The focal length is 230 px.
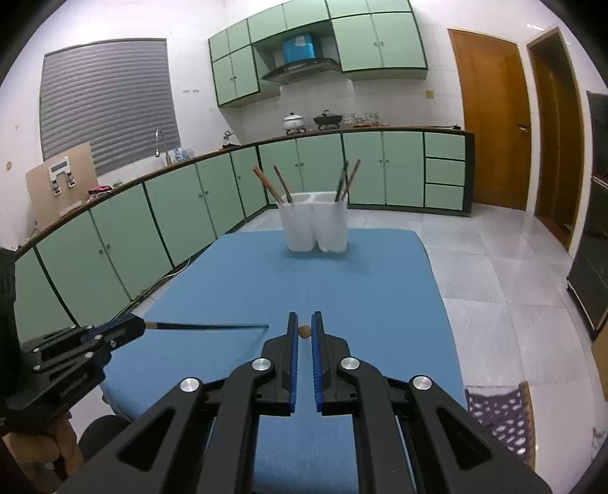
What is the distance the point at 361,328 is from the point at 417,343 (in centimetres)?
8.7

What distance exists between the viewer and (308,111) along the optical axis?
2.350 meters

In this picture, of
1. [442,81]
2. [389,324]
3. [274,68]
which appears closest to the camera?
[389,324]

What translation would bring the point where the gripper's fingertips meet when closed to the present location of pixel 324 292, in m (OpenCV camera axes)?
(0.036, 0.023, 0.284)

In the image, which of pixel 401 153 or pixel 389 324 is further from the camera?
pixel 401 153

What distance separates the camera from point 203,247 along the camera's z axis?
182.6 centimetres

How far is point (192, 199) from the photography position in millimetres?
1655

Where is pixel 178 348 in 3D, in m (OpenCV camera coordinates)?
(-0.210, 0.150, 0.329)

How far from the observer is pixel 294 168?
2261 millimetres

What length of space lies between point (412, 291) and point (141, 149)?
2322 mm

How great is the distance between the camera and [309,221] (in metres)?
0.510

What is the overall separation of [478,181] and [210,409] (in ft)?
9.366

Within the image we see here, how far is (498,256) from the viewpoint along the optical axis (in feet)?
3.877

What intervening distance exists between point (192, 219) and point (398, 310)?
5.712 ft

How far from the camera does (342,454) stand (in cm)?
17.3

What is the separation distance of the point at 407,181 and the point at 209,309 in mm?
1982

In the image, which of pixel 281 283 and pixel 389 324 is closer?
pixel 389 324

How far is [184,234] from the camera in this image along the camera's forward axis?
5.350 ft

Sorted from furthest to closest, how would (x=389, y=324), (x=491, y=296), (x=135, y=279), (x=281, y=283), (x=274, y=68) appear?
(x=274, y=68) > (x=135, y=279) > (x=491, y=296) > (x=281, y=283) > (x=389, y=324)

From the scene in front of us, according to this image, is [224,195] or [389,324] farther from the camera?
[224,195]

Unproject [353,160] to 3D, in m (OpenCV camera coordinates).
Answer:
(0.449, -0.895, 1.975)

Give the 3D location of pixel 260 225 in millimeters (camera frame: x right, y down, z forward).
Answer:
(-424, -325, 2230)

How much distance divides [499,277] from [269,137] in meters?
2.883

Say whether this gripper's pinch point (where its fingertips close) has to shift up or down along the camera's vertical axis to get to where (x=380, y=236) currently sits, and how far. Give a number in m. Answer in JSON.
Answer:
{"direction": "up", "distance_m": 0.091}

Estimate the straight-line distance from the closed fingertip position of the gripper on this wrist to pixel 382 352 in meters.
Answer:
0.205

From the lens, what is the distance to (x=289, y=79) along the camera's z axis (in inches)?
81.97

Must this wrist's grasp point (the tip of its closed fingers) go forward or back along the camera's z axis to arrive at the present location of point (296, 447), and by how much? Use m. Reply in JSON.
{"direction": "forward", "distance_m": 0.057}
